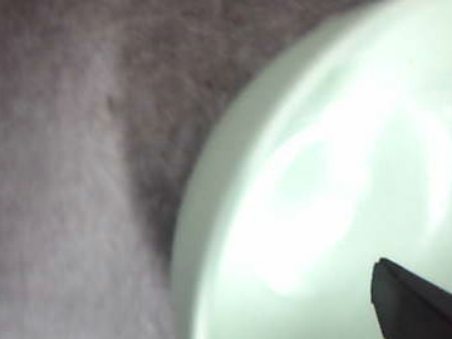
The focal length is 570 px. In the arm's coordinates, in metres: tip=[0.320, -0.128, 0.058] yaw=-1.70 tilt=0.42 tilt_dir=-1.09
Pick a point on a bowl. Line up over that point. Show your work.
Bowl: at (382, 215)
Where the gripper would land: (168, 278)
Error right in the image ≈ 0.083 m
Error up in the image ≈ -0.001 m
Image right, in the arm's axes = (cos(yaw), sin(yaw)) = (cos(-1.70), sin(-1.70)) = (-0.129, -0.992)
Image up, in the arm's axes = (-sin(yaw), cos(yaw)) = (0.992, -0.129)
Move = error right × image right + error up × image up = 0.083 × (-0.129, -0.992) + (-0.001) × (0.992, -0.129) = (-0.012, -0.082) m
New position = tip + move = (0.320, -0.128) + (-0.012, -0.082) = (0.308, -0.210) m
Length of the move = √((-0.012)² + (-0.082)²) = 0.083 m
Lined up already (within 0.02 m)? 0.083 ≥ 0.02, so no
